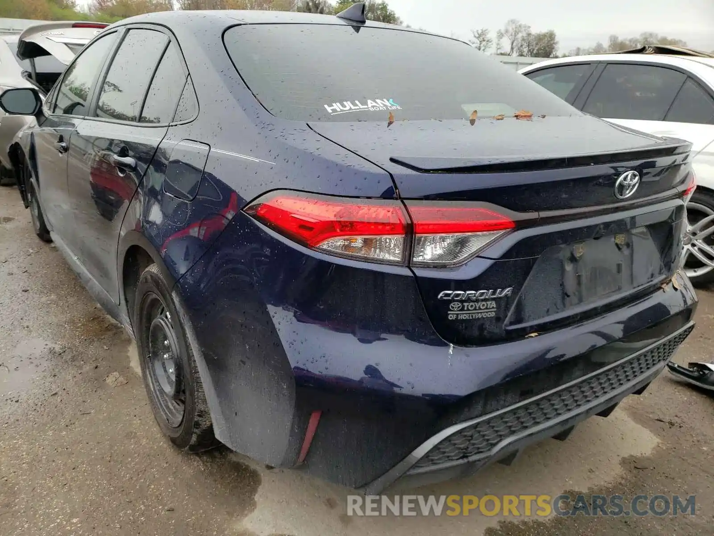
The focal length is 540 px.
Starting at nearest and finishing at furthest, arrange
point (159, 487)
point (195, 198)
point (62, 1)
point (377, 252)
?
point (377, 252)
point (195, 198)
point (159, 487)
point (62, 1)

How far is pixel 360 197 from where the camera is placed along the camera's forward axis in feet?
4.48

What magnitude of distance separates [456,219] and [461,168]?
14 centimetres

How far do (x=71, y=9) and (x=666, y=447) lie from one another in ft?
169

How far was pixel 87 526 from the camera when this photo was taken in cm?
188

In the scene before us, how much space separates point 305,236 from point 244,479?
1.21m

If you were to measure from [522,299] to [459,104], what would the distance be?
0.89 meters

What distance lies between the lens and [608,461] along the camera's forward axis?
7.56ft

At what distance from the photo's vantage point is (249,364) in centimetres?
159

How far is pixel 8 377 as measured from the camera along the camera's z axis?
9.08 feet

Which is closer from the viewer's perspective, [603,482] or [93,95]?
[603,482]

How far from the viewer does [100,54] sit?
115 inches

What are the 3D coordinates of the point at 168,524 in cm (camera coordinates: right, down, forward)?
(-67, 91, 191)

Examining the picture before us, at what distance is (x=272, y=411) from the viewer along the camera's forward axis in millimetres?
1556

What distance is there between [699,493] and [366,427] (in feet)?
5.15

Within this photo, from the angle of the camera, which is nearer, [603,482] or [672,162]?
[672,162]

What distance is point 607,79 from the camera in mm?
4613

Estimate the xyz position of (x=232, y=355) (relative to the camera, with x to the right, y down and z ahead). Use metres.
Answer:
(-0.38, 0.27, 1.65)

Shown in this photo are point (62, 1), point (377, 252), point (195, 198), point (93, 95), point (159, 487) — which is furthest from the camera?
point (62, 1)

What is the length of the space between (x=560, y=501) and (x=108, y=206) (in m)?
2.24

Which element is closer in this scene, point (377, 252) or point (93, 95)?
point (377, 252)

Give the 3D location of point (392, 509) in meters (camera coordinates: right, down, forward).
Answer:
(0.13, 0.90, 2.02)

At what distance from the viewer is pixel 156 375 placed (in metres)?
2.40
